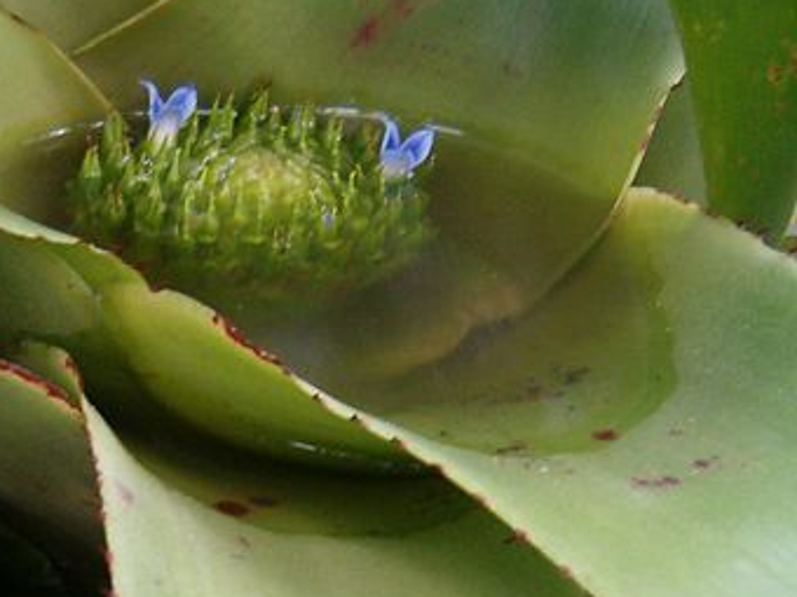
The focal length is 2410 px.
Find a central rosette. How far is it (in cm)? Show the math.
Location: (254, 197)
Endpoints: (71, 188), (427, 202)
Span in the image = sqrt((427 - 71)**2 + (202 - 188)**2) = 356 px
True span ~ 5.5 cm
Distance from the camera = focal length * true span / span in the image = 2410 * 5.5 / 356 = 37.2 cm
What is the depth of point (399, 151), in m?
0.370
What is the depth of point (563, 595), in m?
0.315
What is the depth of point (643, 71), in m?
0.360
